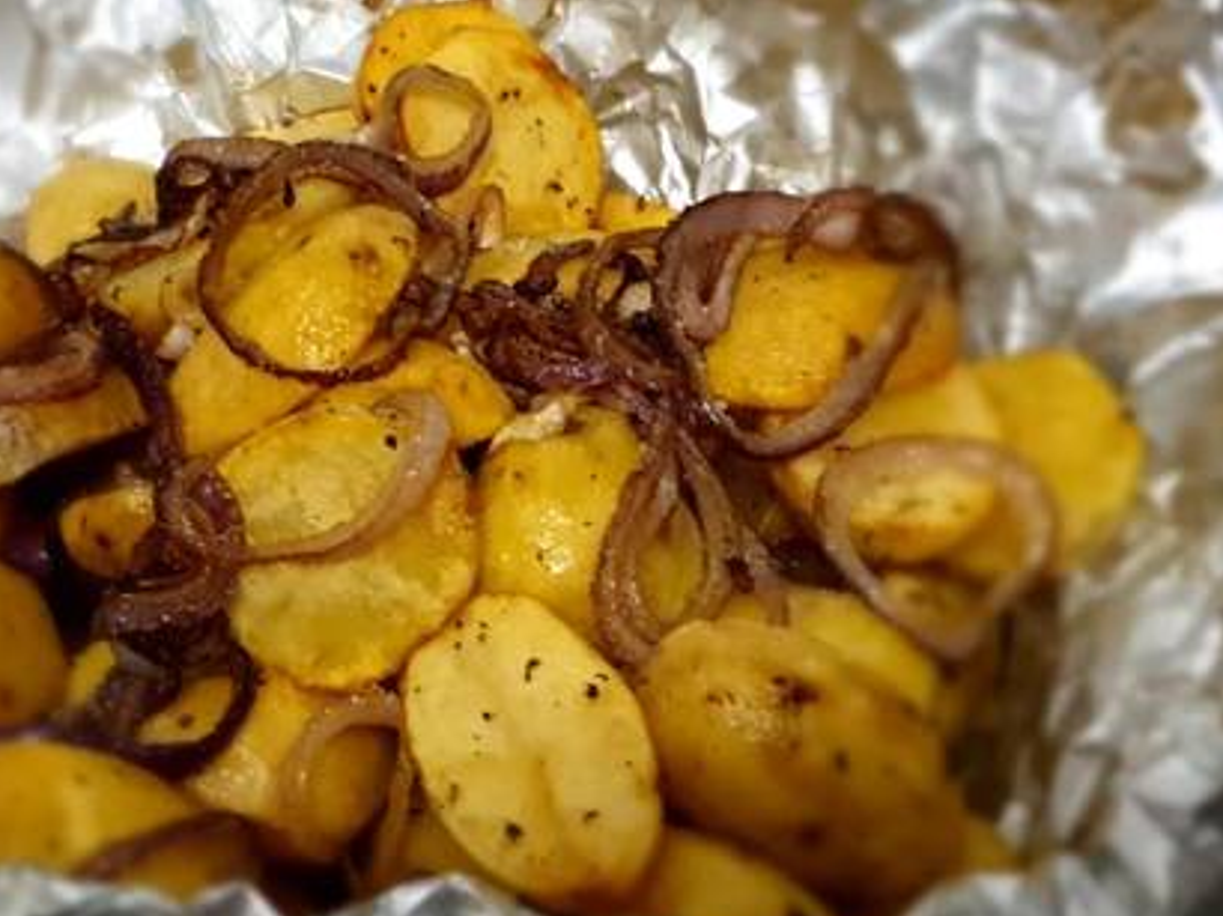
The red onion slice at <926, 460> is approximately 3.7 centimeters in width.
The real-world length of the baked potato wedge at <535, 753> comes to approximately 4.8 centimeters.
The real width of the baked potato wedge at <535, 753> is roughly 3.3 centimeters.
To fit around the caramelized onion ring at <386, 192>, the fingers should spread 4.1 centimeters.
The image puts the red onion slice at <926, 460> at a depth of 47.3 centimeters.
